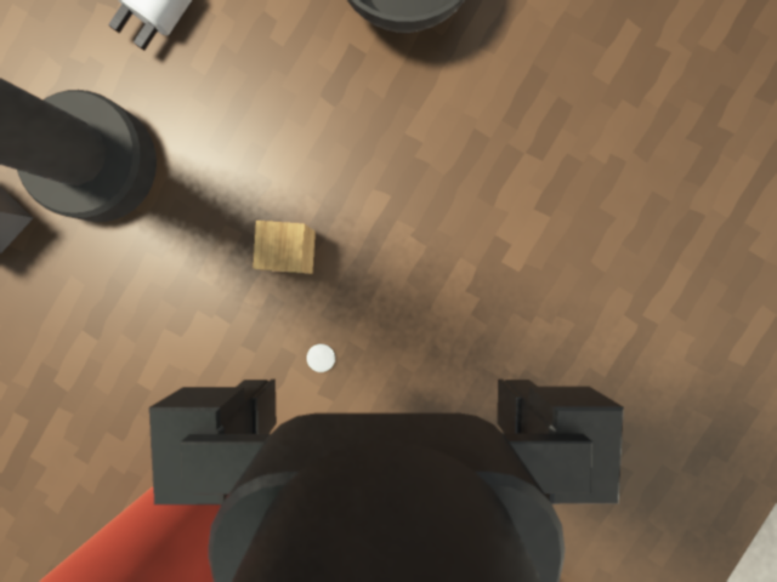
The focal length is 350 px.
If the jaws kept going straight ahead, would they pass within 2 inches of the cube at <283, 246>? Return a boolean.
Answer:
false
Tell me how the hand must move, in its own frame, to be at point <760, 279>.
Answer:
right 10.8 inches; up 2.0 inches; forward 3.9 inches
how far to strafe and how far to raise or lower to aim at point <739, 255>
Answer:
right 10.2 inches; up 2.7 inches
